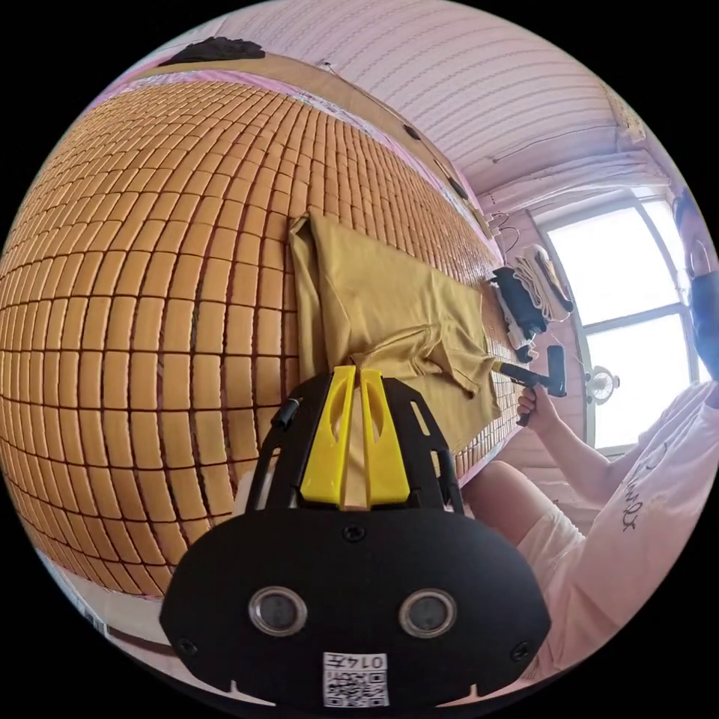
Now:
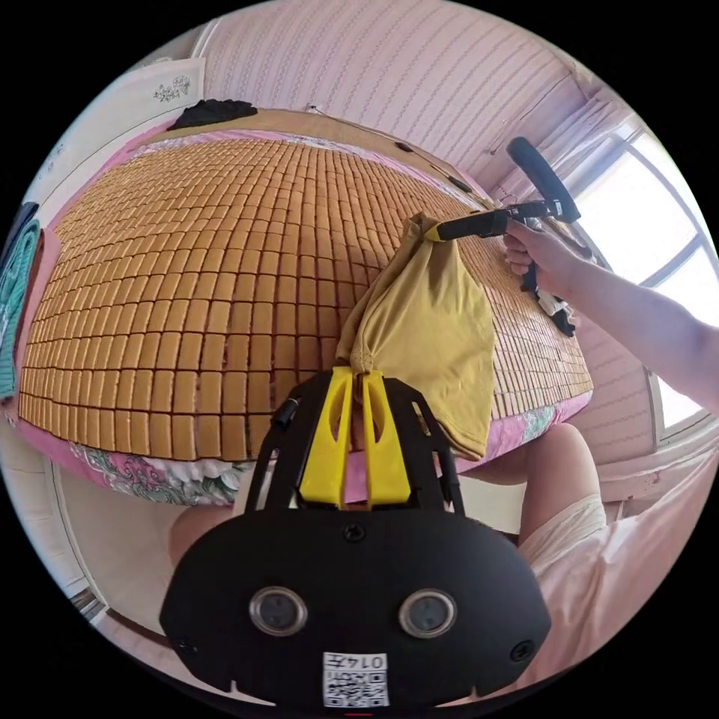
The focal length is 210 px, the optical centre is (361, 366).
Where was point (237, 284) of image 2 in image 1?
[225, 374]
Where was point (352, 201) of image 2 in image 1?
[366, 208]
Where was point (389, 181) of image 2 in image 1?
[398, 177]
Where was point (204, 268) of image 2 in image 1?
[165, 341]
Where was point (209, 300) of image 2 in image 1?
[187, 408]
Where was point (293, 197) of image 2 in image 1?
[296, 186]
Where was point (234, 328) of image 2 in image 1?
[236, 451]
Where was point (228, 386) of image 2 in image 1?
hidden
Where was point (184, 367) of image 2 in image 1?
[189, 514]
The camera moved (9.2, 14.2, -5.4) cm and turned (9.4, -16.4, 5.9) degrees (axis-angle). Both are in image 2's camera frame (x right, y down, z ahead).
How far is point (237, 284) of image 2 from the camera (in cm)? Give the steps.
Same point in image 1: (225, 374)
Lens distortion: too large to triangulate
Depth ≈ 22.1 cm
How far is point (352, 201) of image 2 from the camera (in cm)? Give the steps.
Same point in image 1: (366, 208)
Lens distortion: too large to triangulate
Depth ≈ 37.6 cm
